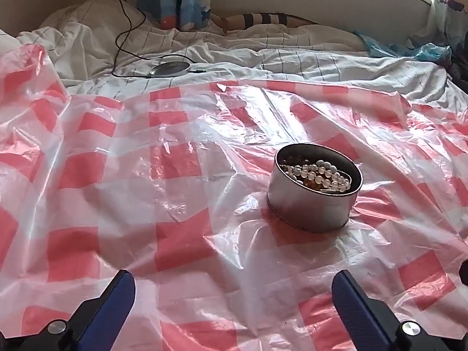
the round metal tin width across (mm) ... 87
the red-and-white checked plastic sheet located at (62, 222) z distance from camera (mm) ... 225
